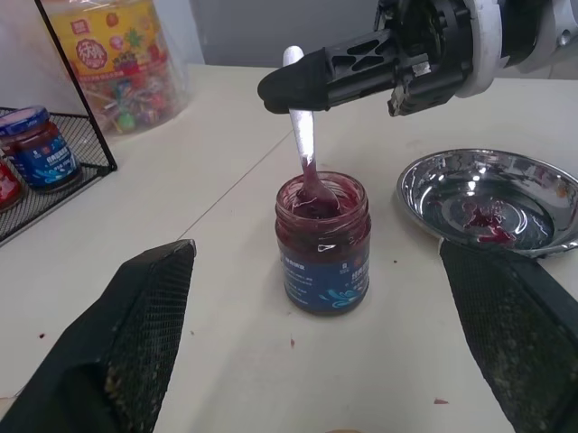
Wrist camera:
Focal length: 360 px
Prompt: Is the spot at pixel (461, 194) or is the spot at pixel (125, 87) the farther one from the camera?
A: the spot at pixel (125, 87)
B: the spot at pixel (461, 194)
Response: A: the spot at pixel (125, 87)

Prompt: How far does the spot at pixel (503, 256) lie from the point of view of this shot?
A: 1.7 cm
B: 7.5 cm
C: 15.8 cm
D: 3.6 cm
Response: B: 7.5 cm

Prompt: From where this photo was taken, how far away is the spot at pixel (554, 211)?
A: 27.0 cm
B: 6.5 cm
C: 13.2 cm
D: 55.2 cm
Response: A: 27.0 cm

Prompt: What distance separates the spot at pixel (84, 81) from the camera?
A: 31.2 cm
B: 46.0 cm
C: 67.8 cm
Response: B: 46.0 cm

